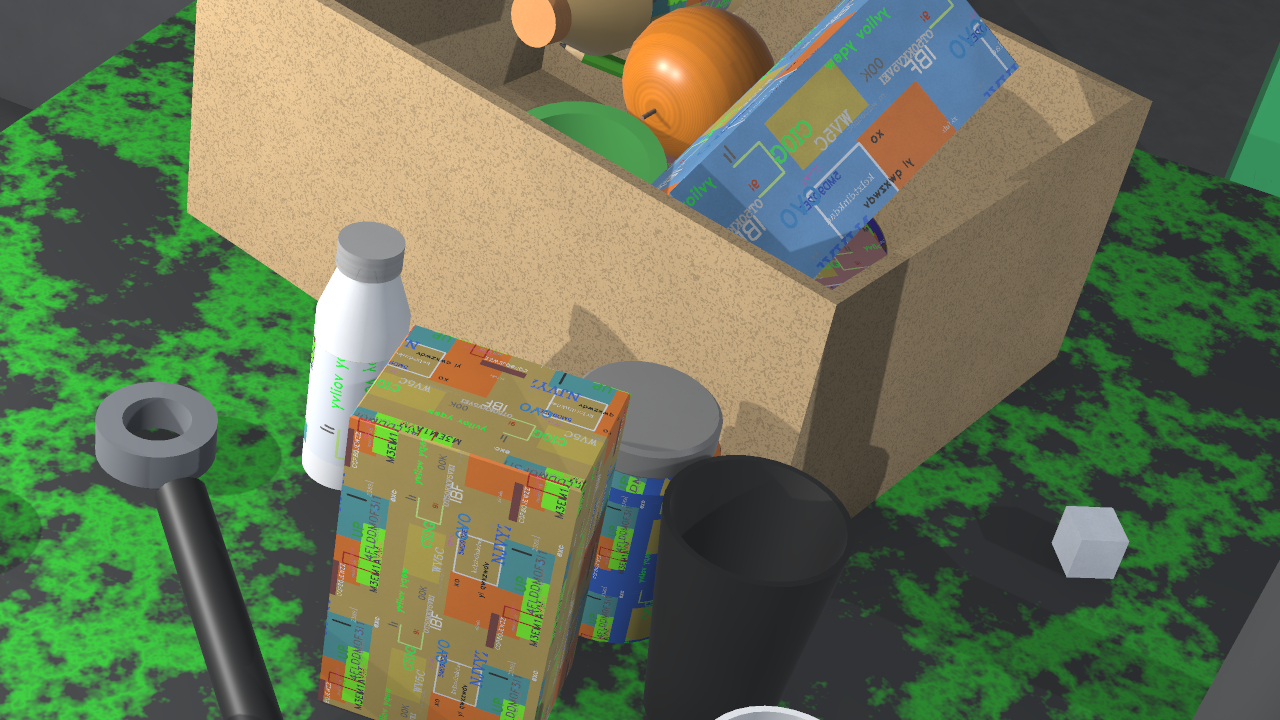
Input: From where this photo was taken, how far away is the box near <466, 534>?
Output: 30.1 inches
Input: Say the depth of the cup near <727, 615>.
Output: 31.2 inches
Input: Let me know the depth of the bottle near <352, 340>.
Output: 35.2 inches
Input: From the camera, how far is the spot at <578, 45>?
Output: 41.6 inches
Input: Could you tell me how far apart the cup near <727, 615> and the box near <466, 534> really are?
Output: 4.4 inches
Input: Tell me if the spot at <710, 278> is nearer to the camera than 15 inches. Return a boolean.
Output: False
